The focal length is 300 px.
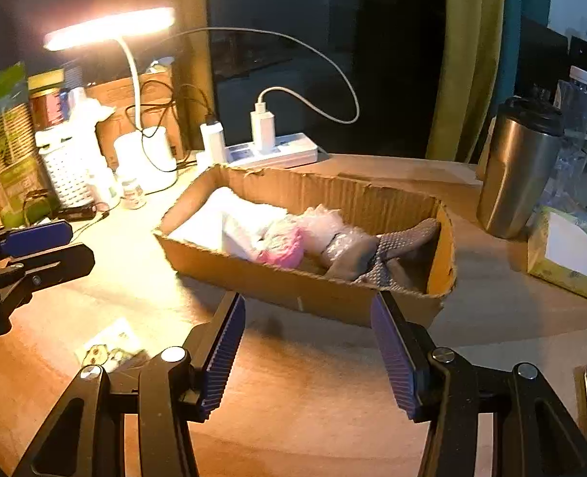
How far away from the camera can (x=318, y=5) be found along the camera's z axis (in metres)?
0.625

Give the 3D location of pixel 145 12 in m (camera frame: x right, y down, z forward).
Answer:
(-0.159, -0.230, 0.214)

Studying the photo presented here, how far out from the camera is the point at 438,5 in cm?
61.5

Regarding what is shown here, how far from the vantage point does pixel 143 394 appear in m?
0.061

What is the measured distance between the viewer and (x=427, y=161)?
18.40 inches

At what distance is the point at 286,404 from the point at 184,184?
14.04 inches

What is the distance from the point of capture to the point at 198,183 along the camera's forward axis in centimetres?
31.6

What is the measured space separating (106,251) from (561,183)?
0.644m

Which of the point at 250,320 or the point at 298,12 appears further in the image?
the point at 298,12

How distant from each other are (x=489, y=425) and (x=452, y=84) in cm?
85.0

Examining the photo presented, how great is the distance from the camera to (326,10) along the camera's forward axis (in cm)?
64.0

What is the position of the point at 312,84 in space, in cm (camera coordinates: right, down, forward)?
(4.3, -36.6, 64.3)

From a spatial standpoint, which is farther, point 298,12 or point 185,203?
point 298,12

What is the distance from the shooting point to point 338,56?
0.723 m

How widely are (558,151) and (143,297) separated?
476 mm

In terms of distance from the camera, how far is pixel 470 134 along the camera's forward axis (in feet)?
2.620

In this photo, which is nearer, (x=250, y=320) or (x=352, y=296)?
(x=352, y=296)

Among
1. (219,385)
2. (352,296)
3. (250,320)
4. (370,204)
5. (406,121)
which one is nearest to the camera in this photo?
(219,385)

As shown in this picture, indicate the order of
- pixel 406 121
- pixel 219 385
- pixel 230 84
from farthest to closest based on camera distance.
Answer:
pixel 406 121
pixel 230 84
pixel 219 385

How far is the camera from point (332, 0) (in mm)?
623

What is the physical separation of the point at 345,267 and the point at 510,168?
0.219 meters

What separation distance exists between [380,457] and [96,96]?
1.899 feet

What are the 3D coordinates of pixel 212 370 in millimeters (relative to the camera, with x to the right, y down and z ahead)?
(-24, 39, 79)
